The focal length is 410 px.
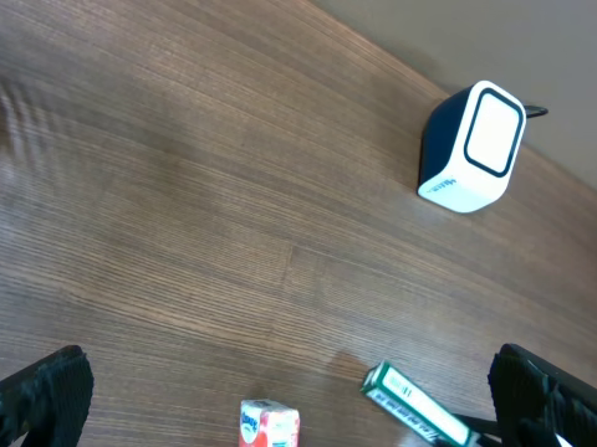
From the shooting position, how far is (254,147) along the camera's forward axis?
0.379 meters

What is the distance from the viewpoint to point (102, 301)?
0.289 metres

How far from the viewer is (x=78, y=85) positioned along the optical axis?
316 millimetres

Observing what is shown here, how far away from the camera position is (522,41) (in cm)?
45.6

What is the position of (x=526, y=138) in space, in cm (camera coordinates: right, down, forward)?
(33.7, -12.6, 59.6)

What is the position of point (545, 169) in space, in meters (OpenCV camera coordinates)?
(0.374, -0.082, 0.613)

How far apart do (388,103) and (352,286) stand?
0.744 ft

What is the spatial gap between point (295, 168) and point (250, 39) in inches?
5.51

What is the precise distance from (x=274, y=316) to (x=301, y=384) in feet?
0.208

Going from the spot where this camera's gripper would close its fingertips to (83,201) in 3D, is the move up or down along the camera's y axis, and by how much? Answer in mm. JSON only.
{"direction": "up", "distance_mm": 50}

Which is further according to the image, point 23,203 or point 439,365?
point 439,365

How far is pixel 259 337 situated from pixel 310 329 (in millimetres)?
50

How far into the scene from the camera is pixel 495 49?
472mm

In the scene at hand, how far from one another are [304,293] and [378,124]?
0.718 ft

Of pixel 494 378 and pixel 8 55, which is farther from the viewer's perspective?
pixel 8 55

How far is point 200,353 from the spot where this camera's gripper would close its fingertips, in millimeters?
239

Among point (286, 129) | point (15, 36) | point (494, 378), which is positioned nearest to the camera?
point (494, 378)

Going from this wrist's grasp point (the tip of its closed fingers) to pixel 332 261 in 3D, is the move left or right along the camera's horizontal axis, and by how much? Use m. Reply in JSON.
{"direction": "right", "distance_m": 0.035}

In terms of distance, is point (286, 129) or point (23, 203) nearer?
point (23, 203)

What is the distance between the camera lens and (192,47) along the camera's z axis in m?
0.371

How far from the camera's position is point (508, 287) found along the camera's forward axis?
19.96 inches

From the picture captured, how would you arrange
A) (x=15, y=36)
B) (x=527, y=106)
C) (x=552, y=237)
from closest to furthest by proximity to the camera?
(x=15, y=36), (x=527, y=106), (x=552, y=237)

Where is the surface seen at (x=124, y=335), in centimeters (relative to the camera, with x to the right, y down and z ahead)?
(-12.6, 8.2, 29.0)

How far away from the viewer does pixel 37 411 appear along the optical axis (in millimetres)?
76

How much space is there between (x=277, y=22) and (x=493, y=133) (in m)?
0.258

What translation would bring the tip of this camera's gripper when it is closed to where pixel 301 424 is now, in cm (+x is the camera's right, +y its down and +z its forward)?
(0.5, 13.5, 24.3)

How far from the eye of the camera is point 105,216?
11.89 inches
